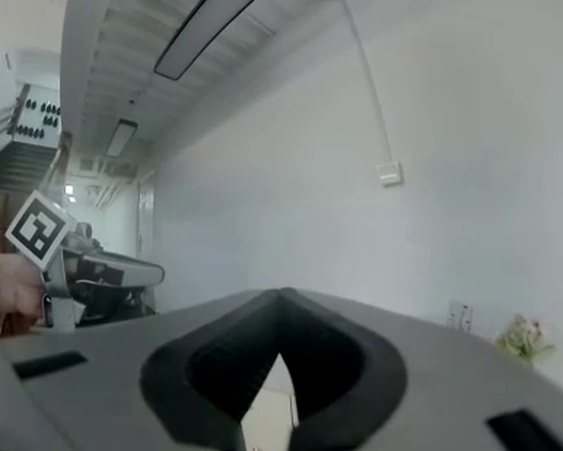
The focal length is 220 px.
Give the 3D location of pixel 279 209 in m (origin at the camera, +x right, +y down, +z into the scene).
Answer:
(-0.013, -0.094, 1.308)

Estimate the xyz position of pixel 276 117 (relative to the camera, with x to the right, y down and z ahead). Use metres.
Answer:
(-0.030, -0.689, 1.294)

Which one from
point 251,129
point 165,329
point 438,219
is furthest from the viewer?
point 251,129

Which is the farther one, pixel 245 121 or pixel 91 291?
pixel 245 121

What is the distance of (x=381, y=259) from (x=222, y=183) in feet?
4.218

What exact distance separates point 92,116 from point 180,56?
1726 millimetres

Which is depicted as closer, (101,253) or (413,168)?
(101,253)

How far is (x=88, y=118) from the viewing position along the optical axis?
1.857 m

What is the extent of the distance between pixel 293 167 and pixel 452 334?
3.990ft

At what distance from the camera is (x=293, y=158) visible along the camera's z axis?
121.8cm

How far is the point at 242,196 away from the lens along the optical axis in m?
1.539

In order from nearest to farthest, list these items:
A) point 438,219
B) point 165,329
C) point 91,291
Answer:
1. point 165,329
2. point 91,291
3. point 438,219

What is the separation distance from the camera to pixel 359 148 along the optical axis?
95.2 centimetres

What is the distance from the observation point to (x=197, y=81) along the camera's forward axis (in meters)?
1.738

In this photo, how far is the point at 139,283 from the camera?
0.239m

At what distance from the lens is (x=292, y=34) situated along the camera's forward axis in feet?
3.745

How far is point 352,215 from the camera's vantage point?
1004mm

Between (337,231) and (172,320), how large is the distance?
1.036 metres

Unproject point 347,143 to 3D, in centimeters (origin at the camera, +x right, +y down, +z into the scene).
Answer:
(32.5, -38.5, 98.7)

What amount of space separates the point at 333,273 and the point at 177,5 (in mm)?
1856

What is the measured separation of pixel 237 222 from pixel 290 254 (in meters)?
0.530

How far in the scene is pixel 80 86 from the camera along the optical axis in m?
1.322

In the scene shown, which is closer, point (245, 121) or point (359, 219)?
point (359, 219)
